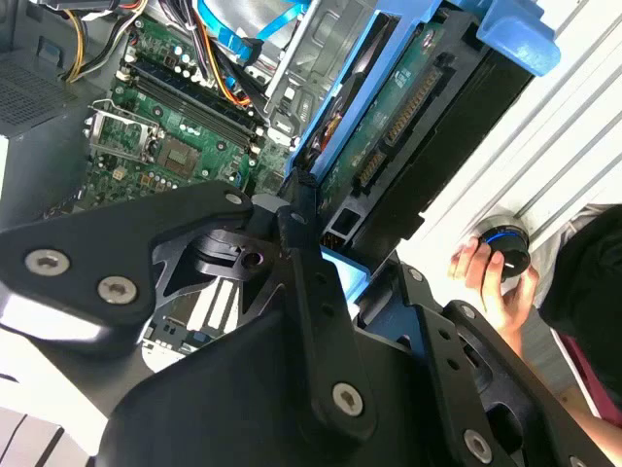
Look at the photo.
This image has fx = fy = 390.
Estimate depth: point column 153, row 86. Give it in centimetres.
39cm
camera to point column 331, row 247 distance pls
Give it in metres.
0.13m
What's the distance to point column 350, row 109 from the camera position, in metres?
0.14m
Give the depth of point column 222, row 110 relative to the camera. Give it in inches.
16in
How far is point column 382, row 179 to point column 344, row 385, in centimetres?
7cm
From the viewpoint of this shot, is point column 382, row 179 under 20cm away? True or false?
true
